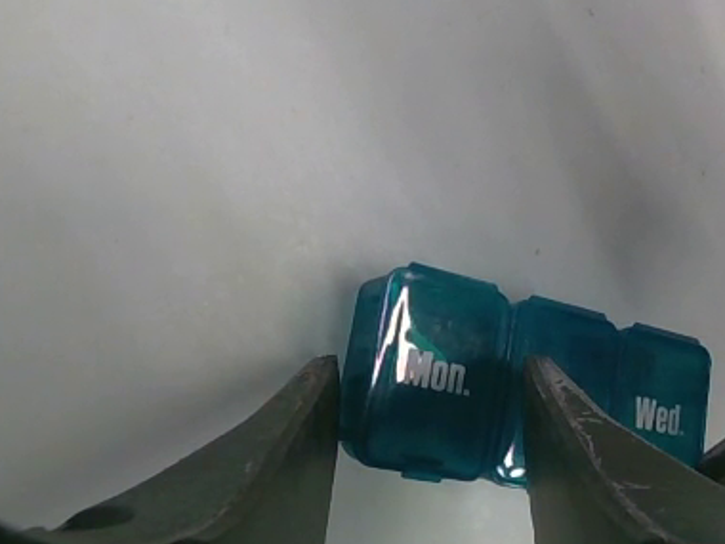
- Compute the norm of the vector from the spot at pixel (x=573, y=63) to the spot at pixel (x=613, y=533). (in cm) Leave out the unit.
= 14.9
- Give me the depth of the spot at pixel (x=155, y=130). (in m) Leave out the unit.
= 0.153
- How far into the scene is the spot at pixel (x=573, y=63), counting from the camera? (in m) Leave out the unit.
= 0.195
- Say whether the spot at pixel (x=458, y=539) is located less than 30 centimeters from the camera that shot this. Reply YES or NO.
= YES.
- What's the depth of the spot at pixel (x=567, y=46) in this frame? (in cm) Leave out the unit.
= 19.5
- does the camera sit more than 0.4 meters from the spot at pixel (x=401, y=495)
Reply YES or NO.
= NO.
